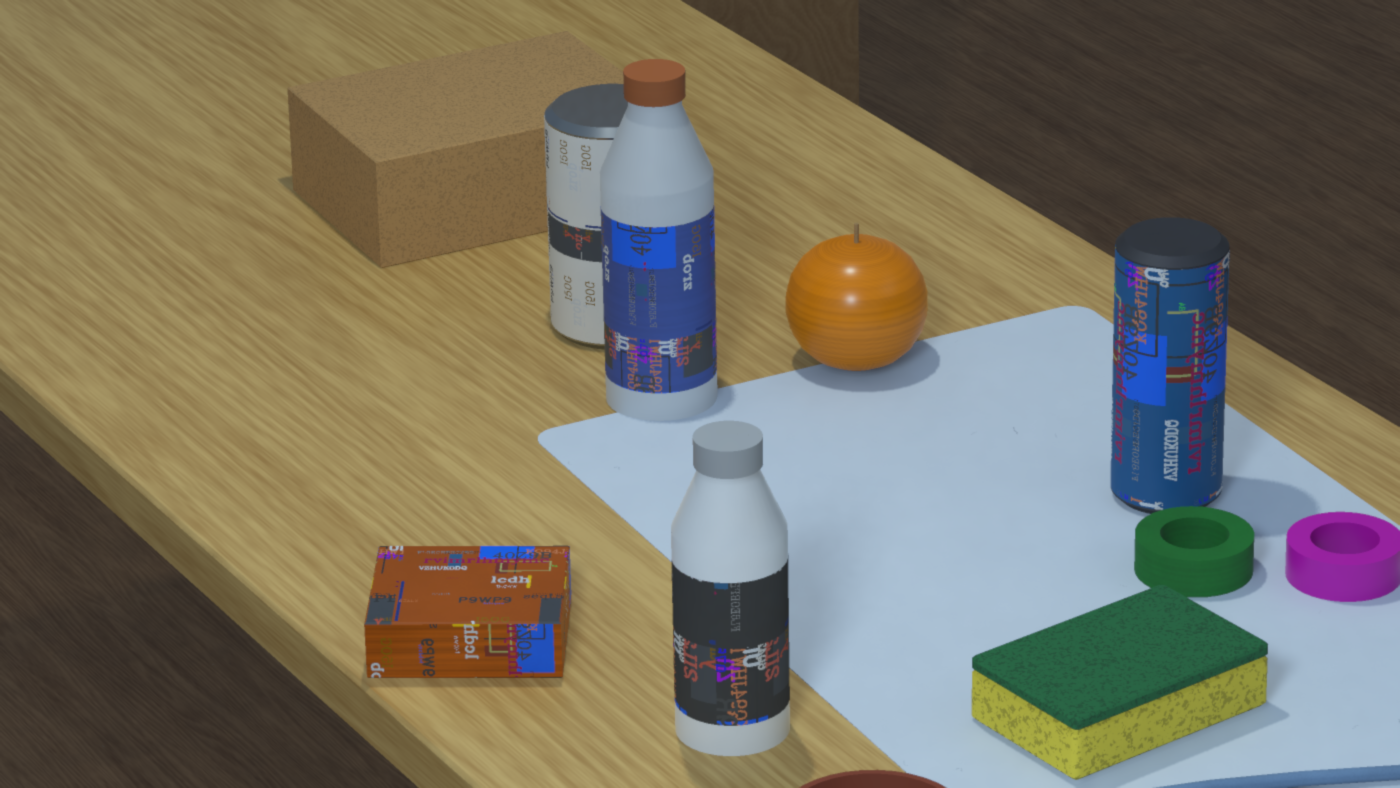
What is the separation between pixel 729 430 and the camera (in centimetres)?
215.2

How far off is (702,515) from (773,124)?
71.0 centimetres

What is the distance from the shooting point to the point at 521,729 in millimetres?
2210

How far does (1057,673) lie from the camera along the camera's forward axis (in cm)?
218.2

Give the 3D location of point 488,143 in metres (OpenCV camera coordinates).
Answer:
(-0.111, -0.132, 2.658)

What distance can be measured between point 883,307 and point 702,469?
14.61 inches

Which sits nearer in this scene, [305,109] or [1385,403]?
[305,109]

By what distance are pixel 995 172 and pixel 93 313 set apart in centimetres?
209.4

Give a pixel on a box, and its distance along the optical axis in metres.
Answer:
[468,612], 2.249 metres

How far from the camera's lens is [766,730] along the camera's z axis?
7.171 feet

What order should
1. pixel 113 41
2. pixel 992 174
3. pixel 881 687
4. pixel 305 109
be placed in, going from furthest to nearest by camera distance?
pixel 992 174, pixel 113 41, pixel 305 109, pixel 881 687

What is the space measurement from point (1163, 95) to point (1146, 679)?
2.644 metres

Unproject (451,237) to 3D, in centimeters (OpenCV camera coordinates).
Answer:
(-13.1, -8.3, 267.0)

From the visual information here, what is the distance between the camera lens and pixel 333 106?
2699 millimetres

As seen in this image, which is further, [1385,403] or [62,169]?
[1385,403]

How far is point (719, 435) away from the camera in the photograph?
84.55 inches

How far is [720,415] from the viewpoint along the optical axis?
248.9 centimetres

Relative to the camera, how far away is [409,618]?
2245 mm
